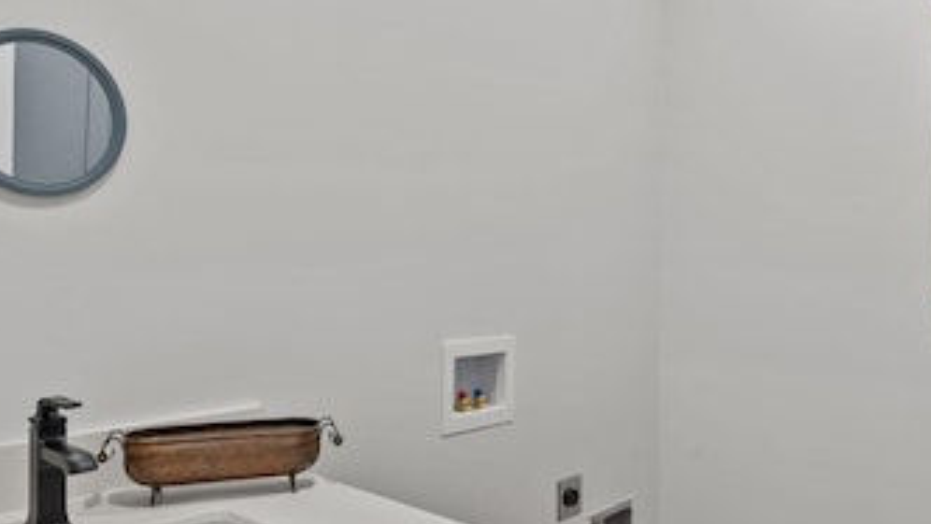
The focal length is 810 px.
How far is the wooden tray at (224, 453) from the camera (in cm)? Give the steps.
Opposite edges: (119, 456), (343, 441)
True span ≈ 35.6 cm
Apparent span = √((343 - 119)² + (456 - 441)²) = 225 px
Depth = focal length × true span / apparent span = 810 × 35.6 / 225 = 128.2 cm
